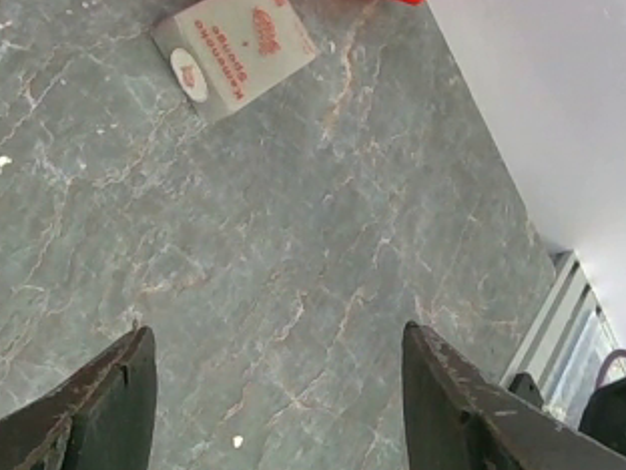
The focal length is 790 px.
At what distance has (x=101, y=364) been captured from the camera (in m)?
0.12

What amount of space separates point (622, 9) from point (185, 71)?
0.45m

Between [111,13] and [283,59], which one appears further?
[283,59]

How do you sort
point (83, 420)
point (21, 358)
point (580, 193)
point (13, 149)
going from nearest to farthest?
point (83, 420), point (21, 358), point (13, 149), point (580, 193)

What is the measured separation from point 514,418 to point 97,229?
1.151 feet

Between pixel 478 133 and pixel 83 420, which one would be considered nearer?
pixel 83 420

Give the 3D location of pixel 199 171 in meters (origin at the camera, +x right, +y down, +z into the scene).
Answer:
(-0.070, -0.039, 0.485)

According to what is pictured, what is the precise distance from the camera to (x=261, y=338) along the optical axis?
1.607 ft

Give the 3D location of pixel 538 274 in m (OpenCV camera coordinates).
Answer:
(0.226, 0.039, 0.797)

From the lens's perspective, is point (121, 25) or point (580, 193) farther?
point (580, 193)

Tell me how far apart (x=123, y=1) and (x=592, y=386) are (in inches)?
24.07

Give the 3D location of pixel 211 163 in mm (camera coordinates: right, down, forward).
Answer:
(-64, -45, 494)

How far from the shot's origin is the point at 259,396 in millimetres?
476

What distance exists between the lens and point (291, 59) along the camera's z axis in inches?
21.15

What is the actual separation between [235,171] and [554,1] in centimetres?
41.2

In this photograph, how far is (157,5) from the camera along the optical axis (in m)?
0.49

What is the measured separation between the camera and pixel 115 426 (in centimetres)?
11.0

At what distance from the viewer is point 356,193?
60.2 centimetres

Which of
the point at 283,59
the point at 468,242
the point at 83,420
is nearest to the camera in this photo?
the point at 83,420

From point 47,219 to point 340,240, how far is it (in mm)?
234

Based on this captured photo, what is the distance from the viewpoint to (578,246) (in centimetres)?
86.3

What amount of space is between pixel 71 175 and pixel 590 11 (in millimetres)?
536

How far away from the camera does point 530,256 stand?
79.6 cm
